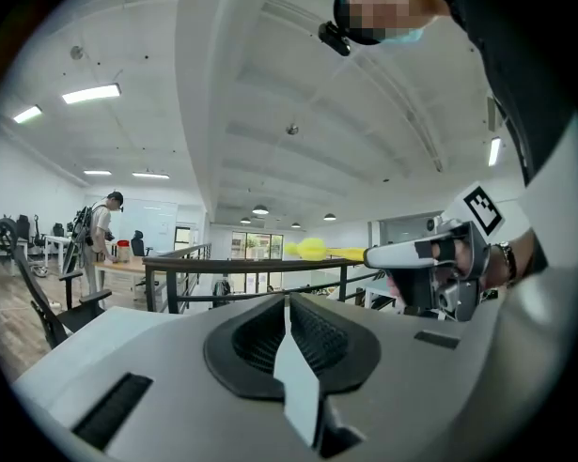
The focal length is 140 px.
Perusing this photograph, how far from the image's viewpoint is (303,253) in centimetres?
17.8

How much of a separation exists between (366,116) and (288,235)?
631.3cm

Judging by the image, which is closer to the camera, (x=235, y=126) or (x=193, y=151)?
(x=193, y=151)

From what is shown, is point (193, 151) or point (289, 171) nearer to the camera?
point (193, 151)

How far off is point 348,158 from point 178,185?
5748 mm

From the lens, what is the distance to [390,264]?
13.2 cm

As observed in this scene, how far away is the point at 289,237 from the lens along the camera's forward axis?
7729 millimetres

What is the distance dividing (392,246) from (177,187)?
19.348ft

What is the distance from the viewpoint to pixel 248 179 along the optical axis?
4981mm

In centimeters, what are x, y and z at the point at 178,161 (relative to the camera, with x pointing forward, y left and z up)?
(355.9, 359.2, 226.0)

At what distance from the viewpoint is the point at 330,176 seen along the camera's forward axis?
4.76 m

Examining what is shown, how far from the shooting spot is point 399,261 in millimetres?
124

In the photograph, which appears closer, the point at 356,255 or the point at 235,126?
the point at 356,255

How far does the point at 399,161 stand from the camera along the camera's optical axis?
350.9 centimetres

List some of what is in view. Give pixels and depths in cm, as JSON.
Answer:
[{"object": "brush", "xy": [314, 248], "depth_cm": 17.7}]

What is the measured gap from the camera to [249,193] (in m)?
6.14

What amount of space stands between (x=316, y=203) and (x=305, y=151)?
354.2 centimetres

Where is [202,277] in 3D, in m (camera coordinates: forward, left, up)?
(3.341, 2.307, -1.264)
